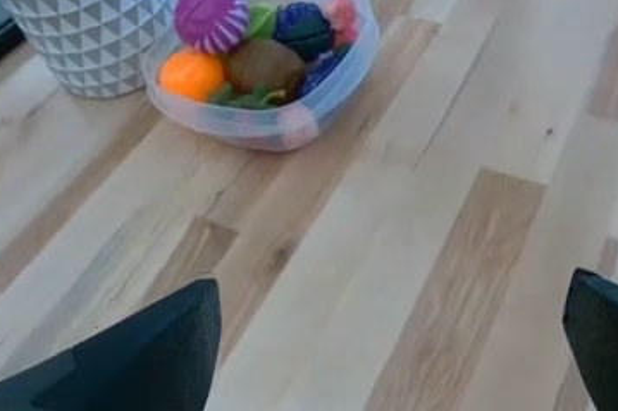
Operator: do i go right to grab the orange fruit at (x=191, y=71)?
Robot: Nope
Operator: Along the approach vector, what's the offset from the TCP to the striped purple toy? Tell me briefly.
Robot: Roughly 33.8 cm ahead of the tips.
Operator: Along the direction of approach, how far does the orange fruit at (x=191, y=71) lie ahead of the tips? Tell me briefly.
Robot: About 33.9 cm, forward only.
Operator: Must the end effector translate rightward to align with the striped purple toy?
Robot: Nope
Operator: Up or down relative to the camera picture to get the arm pointing at the striped purple toy? Tell me briefly.
Robot: Nudge it up.
